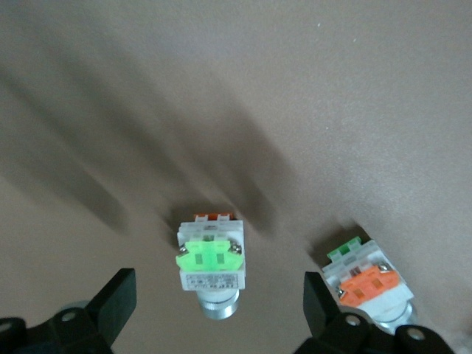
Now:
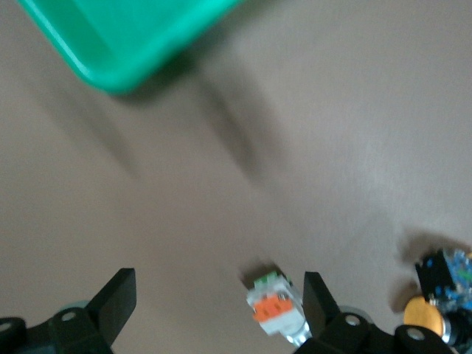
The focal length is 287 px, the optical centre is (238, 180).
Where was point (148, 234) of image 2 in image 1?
[173, 202]
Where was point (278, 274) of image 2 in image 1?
[361, 239]
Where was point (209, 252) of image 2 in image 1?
[264, 218]
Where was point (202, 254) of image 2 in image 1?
[254, 222]
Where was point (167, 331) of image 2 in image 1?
[205, 334]
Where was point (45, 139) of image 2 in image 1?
out of view
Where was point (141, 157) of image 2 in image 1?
[156, 76]
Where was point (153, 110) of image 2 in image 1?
out of view
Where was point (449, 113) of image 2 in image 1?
out of view
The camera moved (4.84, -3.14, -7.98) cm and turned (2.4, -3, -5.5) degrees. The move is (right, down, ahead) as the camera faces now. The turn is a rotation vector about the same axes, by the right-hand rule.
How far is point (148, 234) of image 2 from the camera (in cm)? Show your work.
Same point in image 1: (173, 202)
Lens distortion: small
Without the rotation = (173, 202) rotated by (-2.4, 3, 5.5) degrees = (186, 208)
Shift in x = 186 − 148 = 38 px
Pixels from centre = 186 − 238 = -52 px
Depth = (focal length × move right − pixels from centre × move ahead) ÷ shift = (287 × 4.84 − (-52) × (-7.98)) ÷ 38 = (1389.08 − 414.96) ÷ 38 = 974.12 ÷ 38 = 25.6 cm
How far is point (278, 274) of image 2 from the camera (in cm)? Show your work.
Same point in image 1: (361, 239)
Lens distortion: small
Without the rotation = (361, 239) rotated by (-2.4, 3, 5.5) degrees = (374, 266)
Shift in x = 374 − 278 = 96 px
Pixels from centre = 374 − 238 = 136 px
Depth = (focal length × move right − pixels from centre × move ahead) ÷ shift = (287 × 4.84 − 136 × (-7.98)) ÷ 96 = (1389.08 − (-1085.28)) ÷ 96 = 2474.36 ÷ 96 = 25.8 cm
